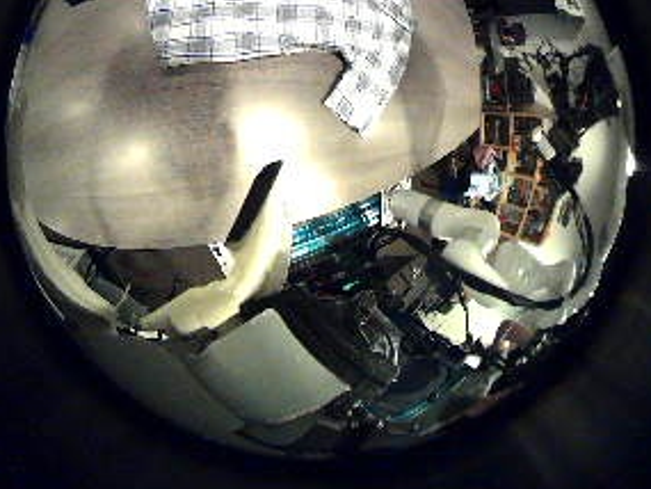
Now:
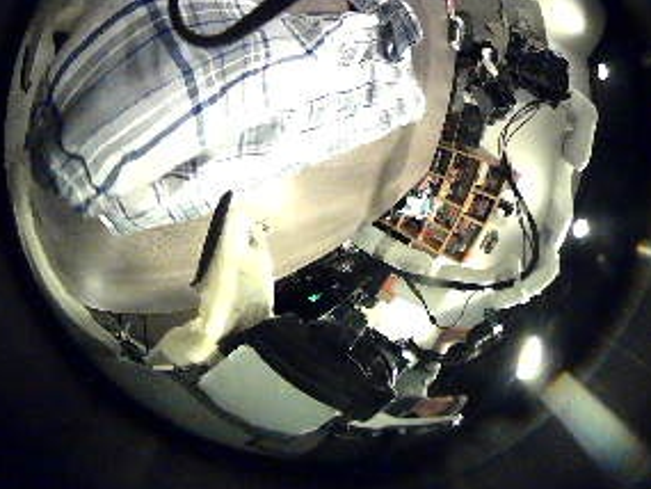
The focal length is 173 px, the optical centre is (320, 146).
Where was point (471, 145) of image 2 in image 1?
[525, 101]
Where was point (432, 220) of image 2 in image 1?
[505, 201]
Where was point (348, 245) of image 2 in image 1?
[391, 220]
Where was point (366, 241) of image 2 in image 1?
[408, 207]
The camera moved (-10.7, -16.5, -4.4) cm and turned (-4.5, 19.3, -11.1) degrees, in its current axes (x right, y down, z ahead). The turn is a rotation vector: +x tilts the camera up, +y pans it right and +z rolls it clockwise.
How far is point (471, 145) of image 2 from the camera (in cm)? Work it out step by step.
In image 1: (525, 101)
Lens distortion: too large to triangulate
Depth ≈ 179.0 cm
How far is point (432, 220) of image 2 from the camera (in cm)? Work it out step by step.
In image 1: (505, 201)
Lens distortion: too large to triangulate
Depth ≈ 207.3 cm
